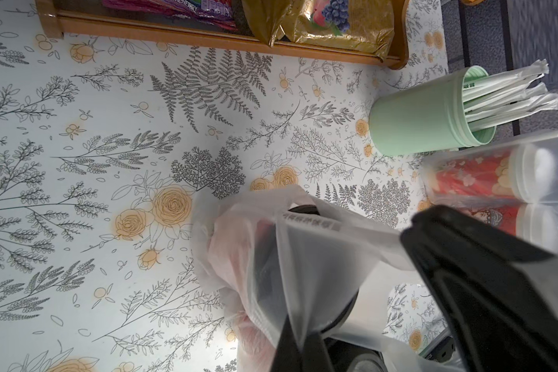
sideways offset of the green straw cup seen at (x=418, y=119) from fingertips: Right 18.2 centimeters.
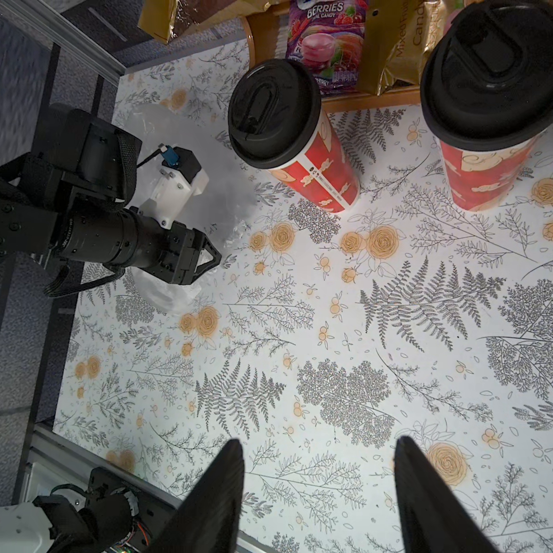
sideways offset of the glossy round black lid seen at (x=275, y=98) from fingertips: Left 3.5 centimeters.
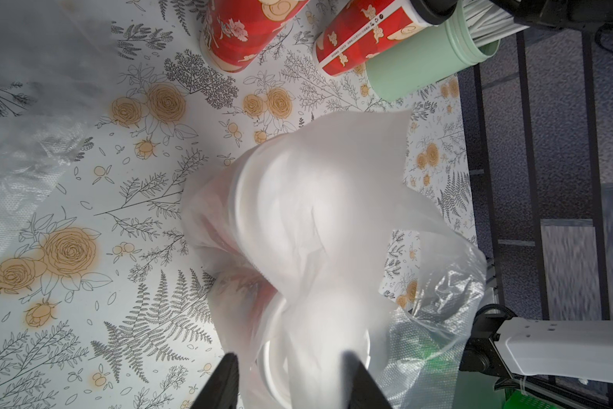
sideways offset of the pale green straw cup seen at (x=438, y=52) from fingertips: Right 21.0 centimeters.
